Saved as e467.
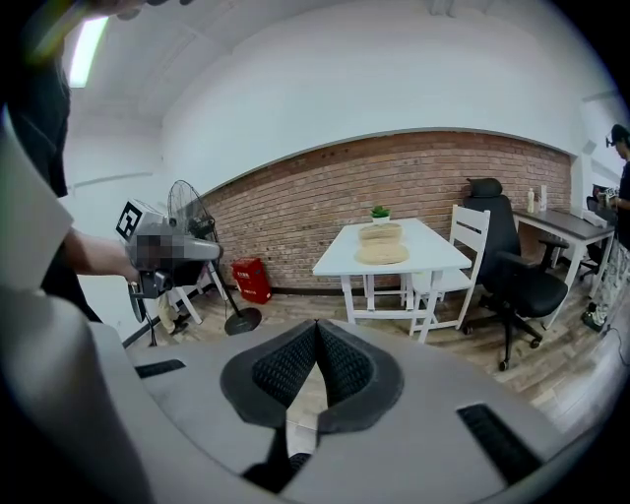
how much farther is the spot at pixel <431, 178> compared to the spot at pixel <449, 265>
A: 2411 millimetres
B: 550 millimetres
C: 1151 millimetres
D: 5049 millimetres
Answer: B
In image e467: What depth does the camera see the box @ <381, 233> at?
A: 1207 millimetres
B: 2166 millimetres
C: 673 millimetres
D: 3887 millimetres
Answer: C
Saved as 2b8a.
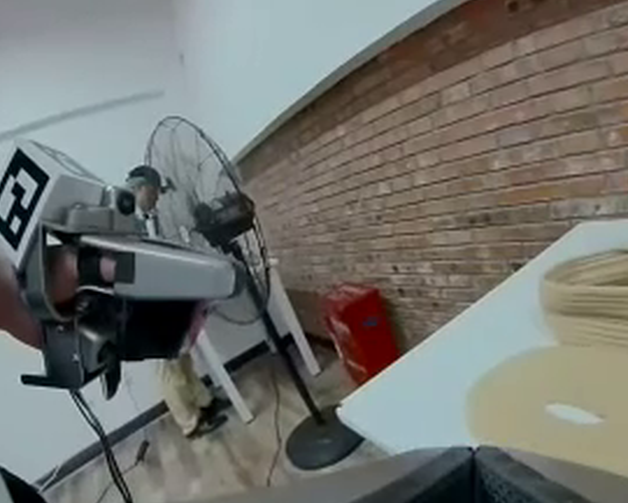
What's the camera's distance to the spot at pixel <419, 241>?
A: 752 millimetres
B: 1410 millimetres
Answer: B
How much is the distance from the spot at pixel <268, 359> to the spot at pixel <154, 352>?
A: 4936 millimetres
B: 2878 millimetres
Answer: B
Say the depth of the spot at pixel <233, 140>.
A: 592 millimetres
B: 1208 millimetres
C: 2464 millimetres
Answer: C
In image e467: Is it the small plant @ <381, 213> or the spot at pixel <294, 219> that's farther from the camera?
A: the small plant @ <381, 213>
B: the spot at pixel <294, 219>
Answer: B
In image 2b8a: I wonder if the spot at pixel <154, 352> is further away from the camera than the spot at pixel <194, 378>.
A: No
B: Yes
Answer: A
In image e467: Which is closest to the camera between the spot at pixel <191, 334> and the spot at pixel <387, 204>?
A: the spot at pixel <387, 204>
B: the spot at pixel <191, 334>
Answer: A
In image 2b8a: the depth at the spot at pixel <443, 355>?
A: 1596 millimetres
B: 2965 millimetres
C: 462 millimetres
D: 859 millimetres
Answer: C
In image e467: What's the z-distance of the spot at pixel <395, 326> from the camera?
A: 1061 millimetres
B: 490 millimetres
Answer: A
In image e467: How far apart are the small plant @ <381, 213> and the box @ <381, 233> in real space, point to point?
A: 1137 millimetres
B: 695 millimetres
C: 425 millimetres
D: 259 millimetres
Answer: D
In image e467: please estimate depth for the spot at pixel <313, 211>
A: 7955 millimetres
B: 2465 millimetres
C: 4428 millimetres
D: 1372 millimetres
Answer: D
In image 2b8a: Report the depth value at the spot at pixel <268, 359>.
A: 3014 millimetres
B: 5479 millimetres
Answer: A
